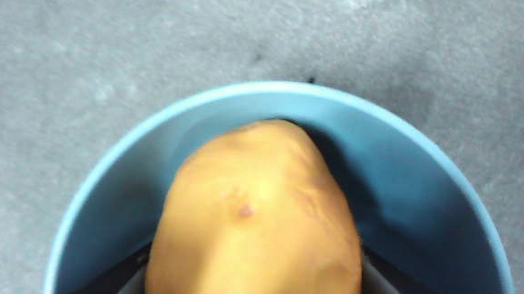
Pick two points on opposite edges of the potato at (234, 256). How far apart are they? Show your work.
Real size ≈ 5.3 cm
Opposite edges: (151, 256), (360, 256)
Apparent size = 360 − 151 = 209 px
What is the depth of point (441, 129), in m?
0.16
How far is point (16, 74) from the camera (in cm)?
17.9
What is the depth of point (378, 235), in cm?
14.9
